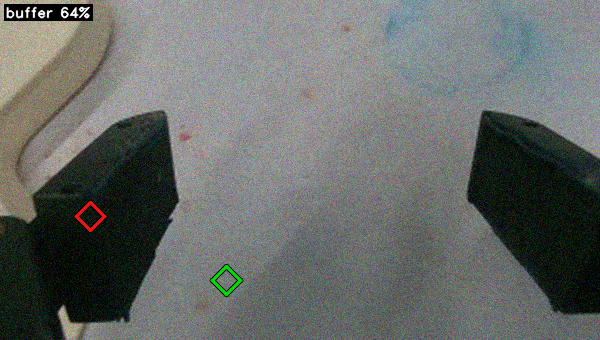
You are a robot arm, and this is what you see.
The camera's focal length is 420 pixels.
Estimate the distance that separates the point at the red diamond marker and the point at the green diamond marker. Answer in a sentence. The point at the red diamond marker and the point at the green diamond marker are 2.4 inches apart.
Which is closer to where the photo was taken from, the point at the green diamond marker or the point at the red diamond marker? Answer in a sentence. Of the two, the point at the green diamond marker and the point at the red diamond marker, the one nearest the camera is the point at the red diamond marker.
